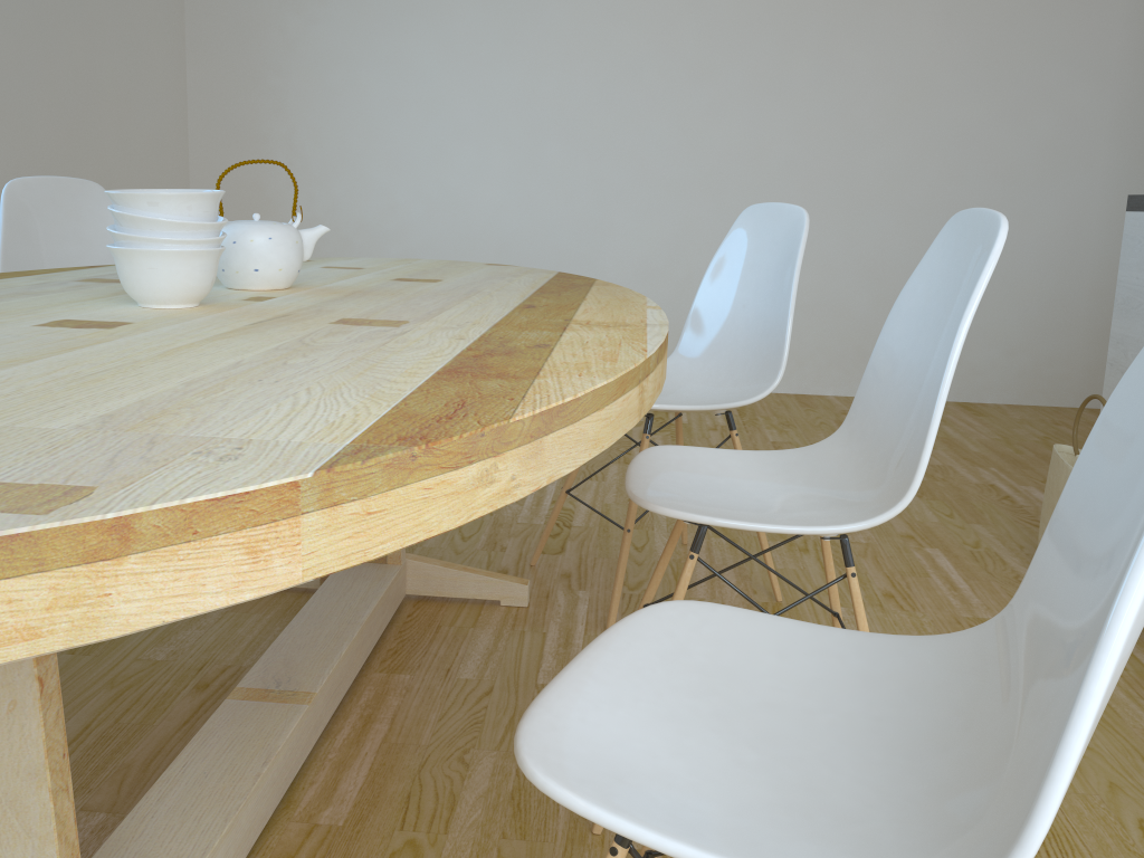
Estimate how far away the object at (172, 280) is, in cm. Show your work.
Opposite edges: (107, 246), (223, 249)
True span ≈ 15.9 cm
Span in pixels = √((223 − 107)² + (249 − 246)²) = 116 px
Focal length ≈ 990 px
Distance = focal length × true span / span in pixels = 990 × 15.9 / 116 = 135.7 cm
